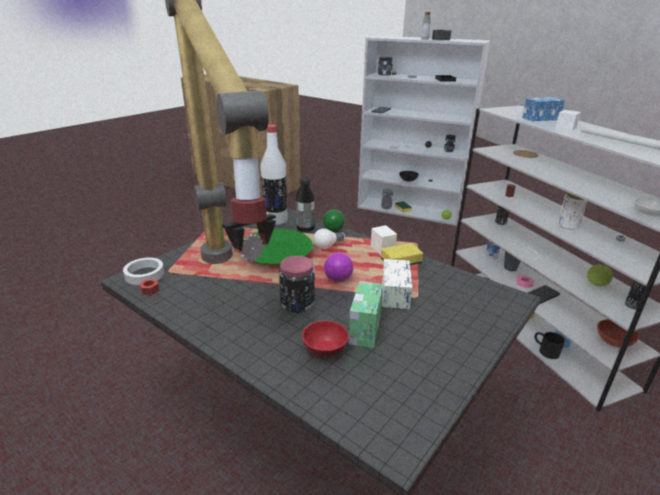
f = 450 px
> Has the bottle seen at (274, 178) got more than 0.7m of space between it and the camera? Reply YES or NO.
YES
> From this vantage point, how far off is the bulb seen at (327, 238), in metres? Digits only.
1.26
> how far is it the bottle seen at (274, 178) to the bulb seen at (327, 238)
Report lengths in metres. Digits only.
0.26
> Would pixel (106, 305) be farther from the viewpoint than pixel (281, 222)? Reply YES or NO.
YES
